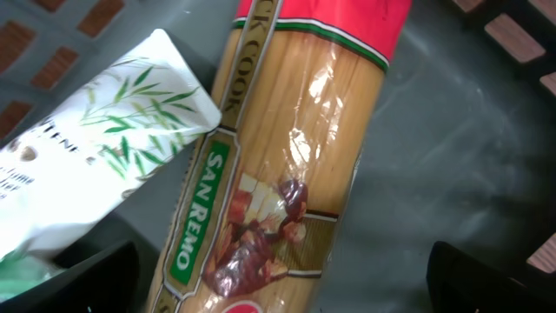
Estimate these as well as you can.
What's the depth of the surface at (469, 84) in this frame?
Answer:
14.8 centimeters.
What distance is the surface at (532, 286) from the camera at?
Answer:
11.7 centimeters.
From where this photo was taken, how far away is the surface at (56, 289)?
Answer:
6.1 centimeters.
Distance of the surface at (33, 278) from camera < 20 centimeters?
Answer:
Yep.
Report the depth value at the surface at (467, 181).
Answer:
15.1 centimeters.
